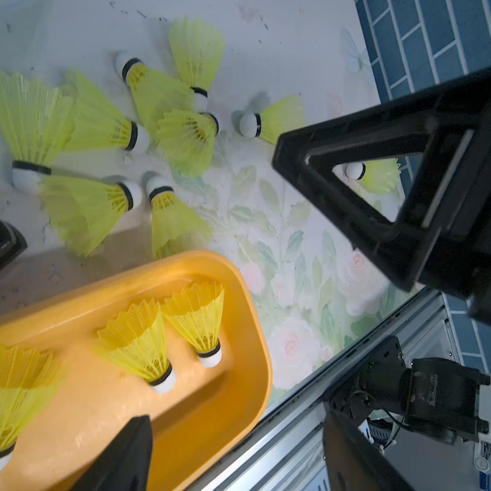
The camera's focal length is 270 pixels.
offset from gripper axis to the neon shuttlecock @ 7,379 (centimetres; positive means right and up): (-16.2, -6.7)
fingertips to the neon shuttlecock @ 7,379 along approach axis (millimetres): 76
